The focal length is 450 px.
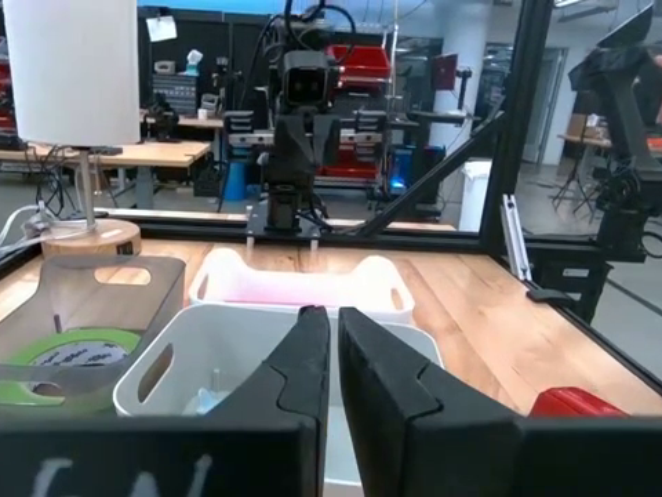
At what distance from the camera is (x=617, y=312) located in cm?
268.2

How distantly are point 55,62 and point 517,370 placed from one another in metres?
0.625

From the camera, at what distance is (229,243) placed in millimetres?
752

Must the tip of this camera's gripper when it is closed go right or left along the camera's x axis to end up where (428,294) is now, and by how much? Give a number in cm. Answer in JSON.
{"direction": "right", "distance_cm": 12.9}

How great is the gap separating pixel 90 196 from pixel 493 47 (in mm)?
4161

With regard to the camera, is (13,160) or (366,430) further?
(13,160)

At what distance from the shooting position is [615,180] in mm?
811

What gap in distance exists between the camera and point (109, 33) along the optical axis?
1.743 feet

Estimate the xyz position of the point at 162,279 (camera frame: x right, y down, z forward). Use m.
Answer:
(-0.169, 0.031, 0.433)

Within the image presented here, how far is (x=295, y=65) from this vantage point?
47.0 cm

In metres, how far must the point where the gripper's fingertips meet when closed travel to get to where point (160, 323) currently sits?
0.257

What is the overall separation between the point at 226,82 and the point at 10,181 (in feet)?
7.885

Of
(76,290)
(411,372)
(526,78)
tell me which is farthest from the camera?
(526,78)

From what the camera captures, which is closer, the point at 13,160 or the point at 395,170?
the point at 13,160

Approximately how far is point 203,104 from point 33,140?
429.0cm

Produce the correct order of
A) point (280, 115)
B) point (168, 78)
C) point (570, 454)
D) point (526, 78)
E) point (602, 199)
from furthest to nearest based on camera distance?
point (168, 78) → point (602, 199) → point (526, 78) → point (280, 115) → point (570, 454)

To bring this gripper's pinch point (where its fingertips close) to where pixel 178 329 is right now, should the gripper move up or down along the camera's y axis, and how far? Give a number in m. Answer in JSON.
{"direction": "down", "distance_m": 0.040}

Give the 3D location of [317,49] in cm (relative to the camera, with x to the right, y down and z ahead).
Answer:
(-1.6, -23.1, 52.0)

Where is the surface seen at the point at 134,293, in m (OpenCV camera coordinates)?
(-0.202, 0.046, 0.441)

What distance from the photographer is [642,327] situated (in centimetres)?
253.0

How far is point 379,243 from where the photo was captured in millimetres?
782

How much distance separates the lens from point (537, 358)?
48.4 centimetres

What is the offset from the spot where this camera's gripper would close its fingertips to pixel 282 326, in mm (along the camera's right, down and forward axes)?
(-40, 42, 242)

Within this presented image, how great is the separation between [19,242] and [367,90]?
13.949 ft

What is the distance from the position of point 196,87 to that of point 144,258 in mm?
4569

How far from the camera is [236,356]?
1.186 feet

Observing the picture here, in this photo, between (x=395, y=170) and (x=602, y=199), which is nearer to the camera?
(x=602, y=199)
